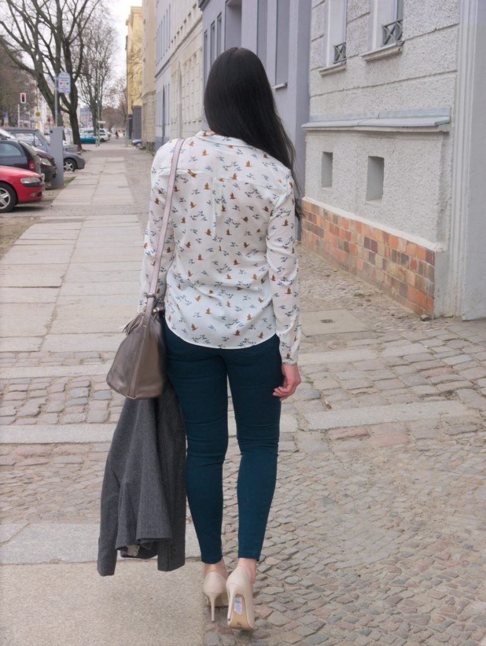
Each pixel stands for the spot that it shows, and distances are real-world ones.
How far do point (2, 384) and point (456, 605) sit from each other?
4.05 metres

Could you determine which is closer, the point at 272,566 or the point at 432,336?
the point at 272,566

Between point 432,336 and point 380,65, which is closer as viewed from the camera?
point 432,336

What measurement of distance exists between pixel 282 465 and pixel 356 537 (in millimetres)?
987

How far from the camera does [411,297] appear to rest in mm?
8070

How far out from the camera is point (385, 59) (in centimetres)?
916

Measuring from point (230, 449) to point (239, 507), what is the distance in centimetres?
202

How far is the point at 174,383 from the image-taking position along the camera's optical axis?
2936 millimetres

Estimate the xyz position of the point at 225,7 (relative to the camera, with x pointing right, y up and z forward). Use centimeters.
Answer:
(-46, 812, 2291)

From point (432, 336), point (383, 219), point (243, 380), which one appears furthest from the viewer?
point (383, 219)

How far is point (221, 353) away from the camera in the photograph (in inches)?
112

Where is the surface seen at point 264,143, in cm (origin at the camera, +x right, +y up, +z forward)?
(7, 57, 283)

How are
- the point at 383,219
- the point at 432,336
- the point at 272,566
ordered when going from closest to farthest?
the point at 272,566 < the point at 432,336 < the point at 383,219

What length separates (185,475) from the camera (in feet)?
9.95

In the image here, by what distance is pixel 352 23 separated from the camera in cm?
1043

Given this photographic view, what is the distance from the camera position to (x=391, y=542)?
147 inches

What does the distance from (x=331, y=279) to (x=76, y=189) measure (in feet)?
56.2

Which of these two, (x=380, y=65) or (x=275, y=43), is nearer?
(x=380, y=65)

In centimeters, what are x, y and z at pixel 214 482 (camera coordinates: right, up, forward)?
(-10, -54, 302)

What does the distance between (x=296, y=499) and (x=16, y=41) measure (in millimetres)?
49319

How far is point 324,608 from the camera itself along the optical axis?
318cm

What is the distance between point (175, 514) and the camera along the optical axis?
3.04 metres

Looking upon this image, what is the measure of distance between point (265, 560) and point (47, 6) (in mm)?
48552
